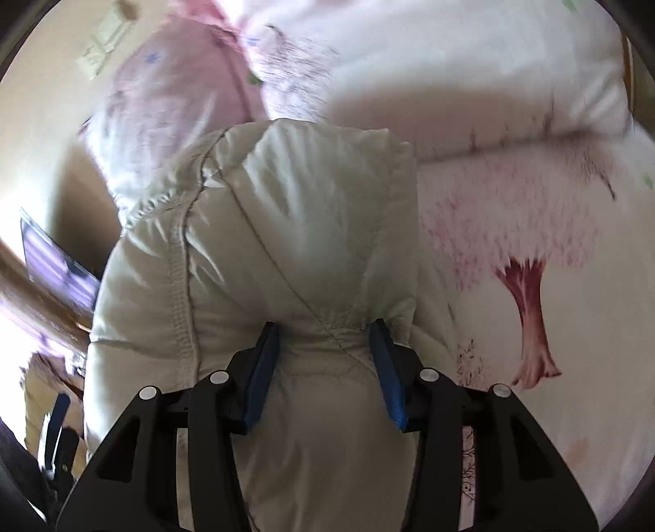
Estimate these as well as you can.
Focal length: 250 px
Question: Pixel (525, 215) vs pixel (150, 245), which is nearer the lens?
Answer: Pixel (150, 245).

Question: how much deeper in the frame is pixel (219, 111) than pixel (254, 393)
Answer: 0.204 m.

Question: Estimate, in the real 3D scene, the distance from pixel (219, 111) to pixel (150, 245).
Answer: 0.261 m.

